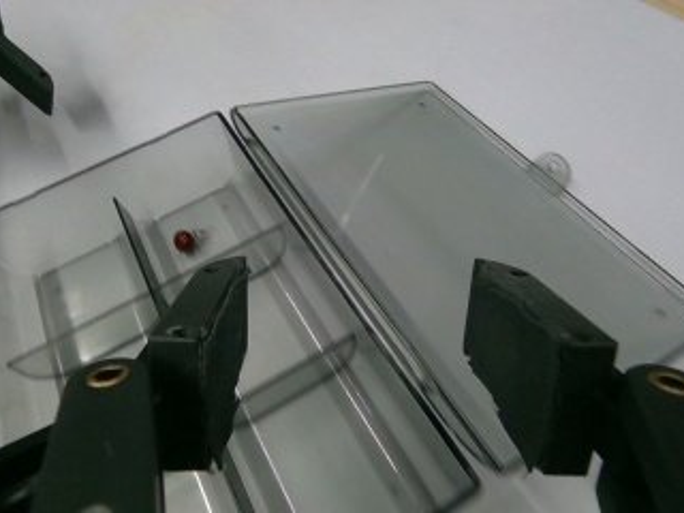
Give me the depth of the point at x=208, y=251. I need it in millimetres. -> about 220 millimetres
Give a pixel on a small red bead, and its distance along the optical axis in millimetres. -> x=184, y=242, 213 millimetres
